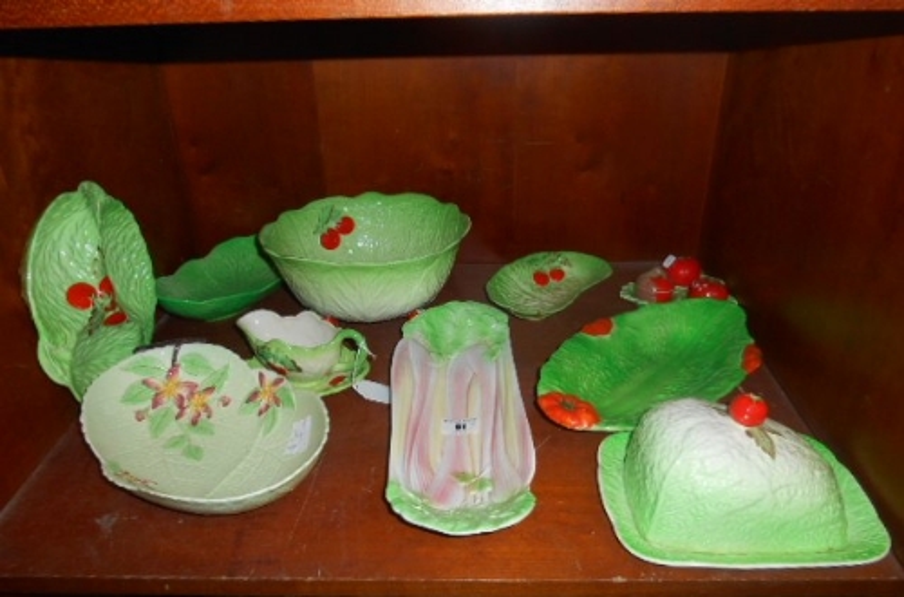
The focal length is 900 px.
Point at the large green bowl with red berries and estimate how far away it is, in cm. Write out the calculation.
Location: (366, 252)
Edge pixels: (272, 259), (460, 245)
Size in the image = √((460 − 272)² + (259 − 245)²) = 189 px
Physical size ≈ 19.1 cm
Distance = focal length × physical size / size in the image = 900 × 19.1 / 189 = 91.0 cm
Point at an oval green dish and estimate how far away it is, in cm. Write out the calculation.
Location: (644, 362)
Edge pixels: (537, 398), (745, 330)
Size in the image = √((745 − 537)² + (398 − 330)²) = 219 px
Physical size ≈ 19.1 cm
Distance = focal length × physical size / size in the image = 900 × 19.1 / 219 = 78.5 cm
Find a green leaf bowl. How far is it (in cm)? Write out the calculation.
Location: (201, 429)
Edge pixels: (82, 413), (322, 445)
Size in the image = √((322 − 82)² + (445 − 413)²) = 242 px
Physical size ≈ 18.9 cm
Distance = focal length × physical size / size in the image = 900 × 18.9 / 242 = 70.3 cm
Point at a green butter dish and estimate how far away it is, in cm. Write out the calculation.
Location: (731, 492)
Edge pixels: (601, 464), (886, 532)
Size in the image = √((886 − 601)² + (532 − 464)²) = 293 px
Physical size ≈ 19.3 cm
Distance = focal length × physical size / size in the image = 900 × 19.3 / 293 = 59.3 cm
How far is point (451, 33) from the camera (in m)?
0.893
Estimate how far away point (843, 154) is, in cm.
65.8
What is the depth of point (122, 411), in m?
0.700
